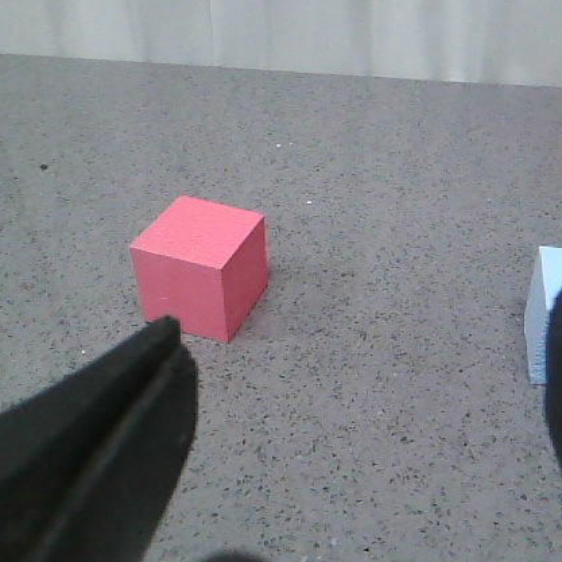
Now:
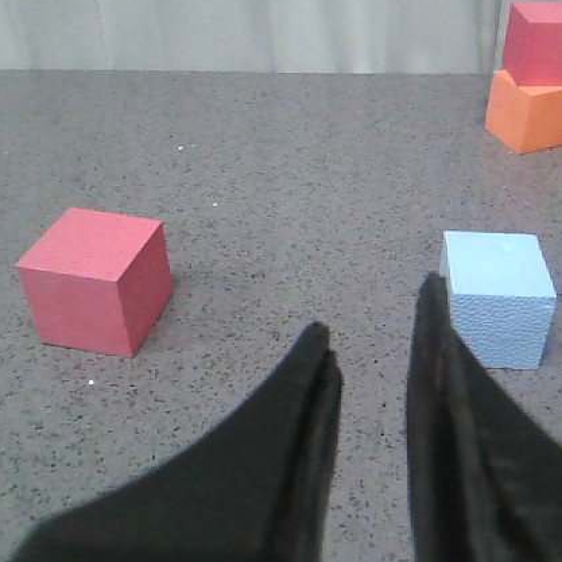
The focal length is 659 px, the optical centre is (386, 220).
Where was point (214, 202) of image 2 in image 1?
[309, 200]
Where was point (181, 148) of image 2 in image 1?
[278, 146]
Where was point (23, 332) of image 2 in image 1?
[128, 309]
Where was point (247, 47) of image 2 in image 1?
[346, 51]
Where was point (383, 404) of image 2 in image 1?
[467, 415]
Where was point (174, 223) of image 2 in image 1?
[270, 217]
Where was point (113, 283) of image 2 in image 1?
[218, 271]
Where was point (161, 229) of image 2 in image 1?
[262, 223]
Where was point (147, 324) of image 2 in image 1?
[242, 312]
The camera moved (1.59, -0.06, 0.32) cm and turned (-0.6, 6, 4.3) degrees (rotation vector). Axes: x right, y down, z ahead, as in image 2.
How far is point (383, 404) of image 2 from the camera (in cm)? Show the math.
Same point in image 1: (467, 415)
Lens distortion: small
With the camera's turn undone = (467, 415) rotated by (0.6, -6, -4.3) degrees = (411, 402)
Shift in x = 411 - 383 = 28 px
Pixels from centre = 411 - 386 = 25 px
Depth = (focal length · move right - pixels from centre · move ahead) / shift = (659 · 1.59 - 25 · 0.32) / 28 = (1047.81 - 8) / 28 = 1039.81 / 28 = 37.1 cm
